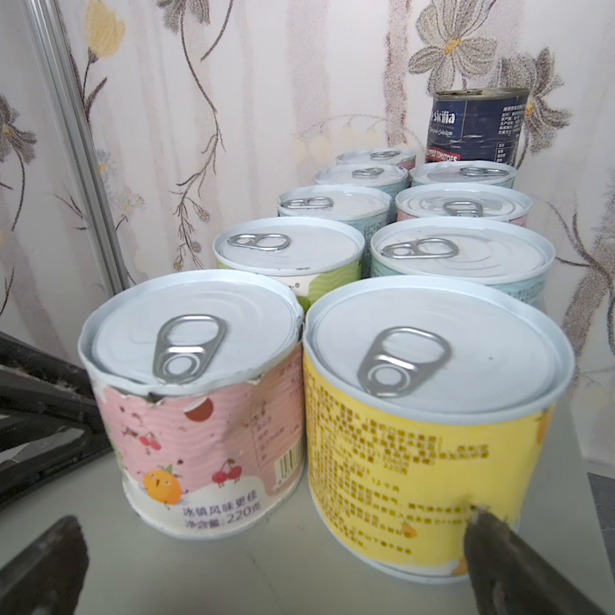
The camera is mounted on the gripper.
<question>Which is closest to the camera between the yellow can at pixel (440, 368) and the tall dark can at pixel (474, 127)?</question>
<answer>yellow can</answer>
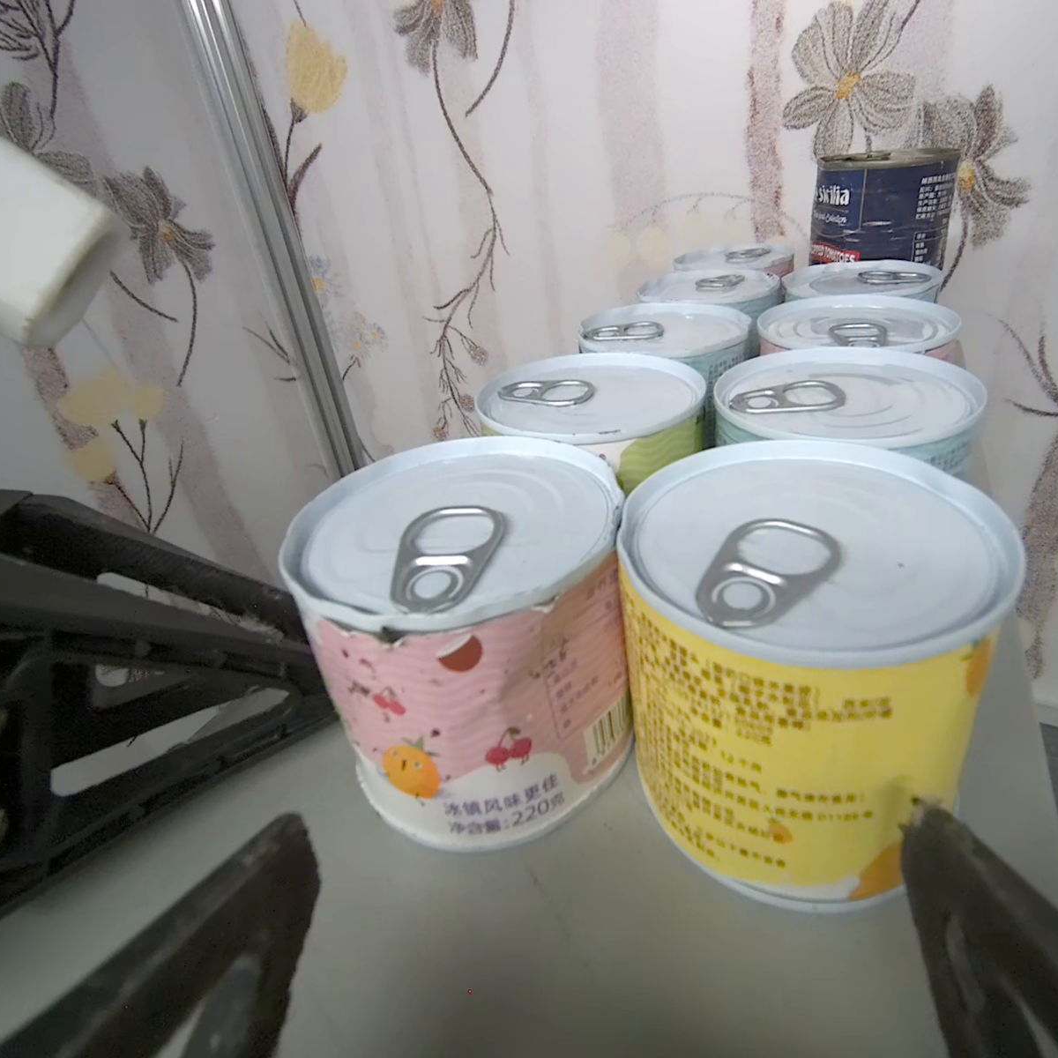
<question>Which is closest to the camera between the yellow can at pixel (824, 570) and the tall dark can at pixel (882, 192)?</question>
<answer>yellow can</answer>
